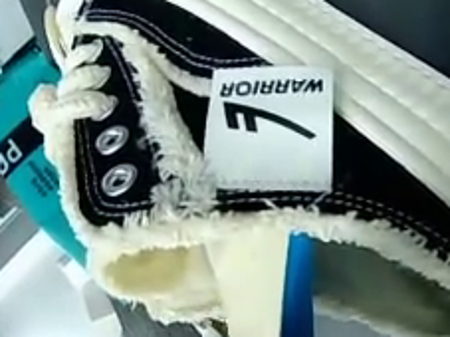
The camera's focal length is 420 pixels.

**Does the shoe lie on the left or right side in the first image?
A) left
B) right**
B

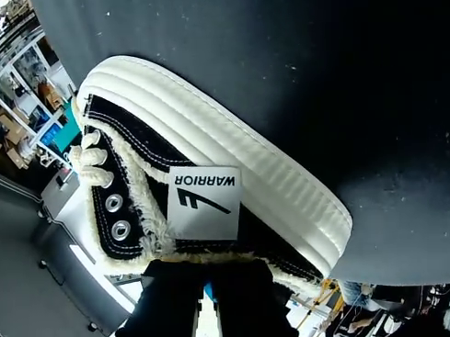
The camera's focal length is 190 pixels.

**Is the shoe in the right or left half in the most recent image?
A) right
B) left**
B

